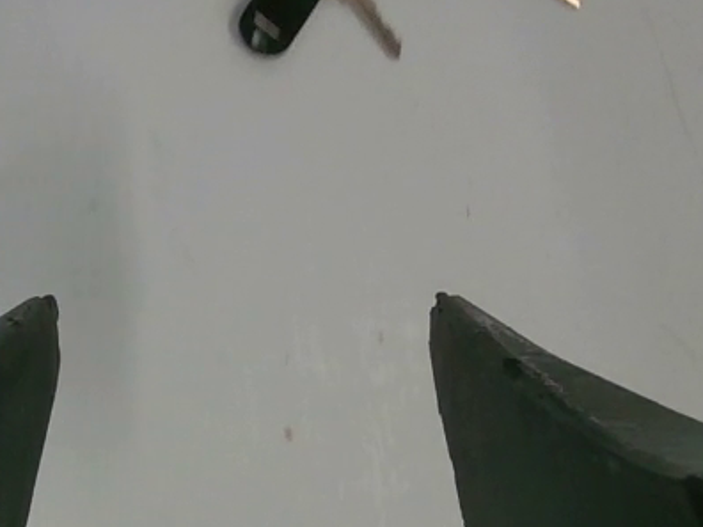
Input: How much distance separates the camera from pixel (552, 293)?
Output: ~320mm
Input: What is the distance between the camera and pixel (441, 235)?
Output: ~306mm
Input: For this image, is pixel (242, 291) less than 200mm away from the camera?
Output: no
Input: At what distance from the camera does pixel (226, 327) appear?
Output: ~279mm
